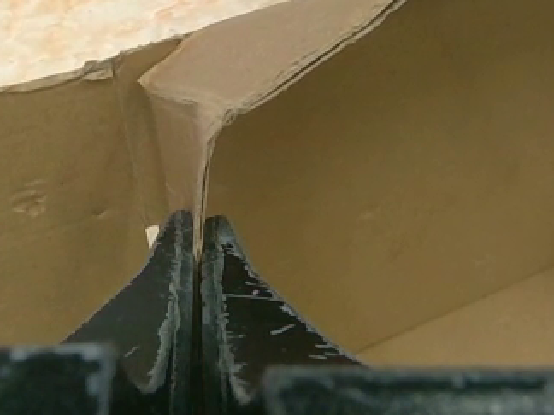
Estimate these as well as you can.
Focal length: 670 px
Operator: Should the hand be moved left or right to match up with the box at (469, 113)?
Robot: right
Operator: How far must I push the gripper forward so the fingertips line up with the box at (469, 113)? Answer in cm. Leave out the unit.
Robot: 7.1
